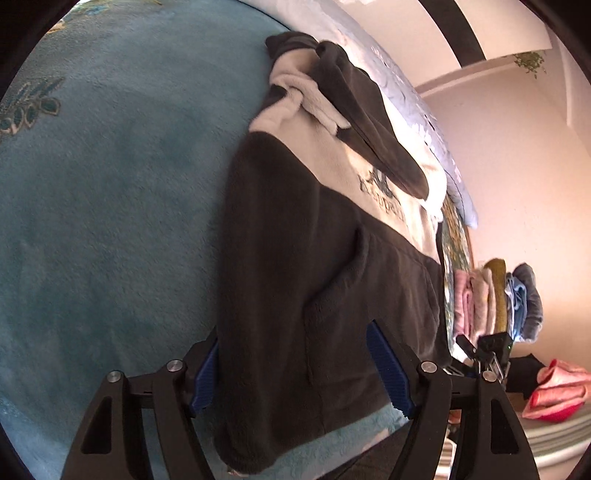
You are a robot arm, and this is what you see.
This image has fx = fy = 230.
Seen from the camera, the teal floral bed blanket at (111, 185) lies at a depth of 0.080 meters.
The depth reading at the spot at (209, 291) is 0.111 meters.
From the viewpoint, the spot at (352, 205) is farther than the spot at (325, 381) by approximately 0.053 meters.
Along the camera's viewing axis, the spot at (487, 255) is 1.647 meters out.
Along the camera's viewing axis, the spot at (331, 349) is 0.136 meters out.
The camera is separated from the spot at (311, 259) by 0.138 meters.
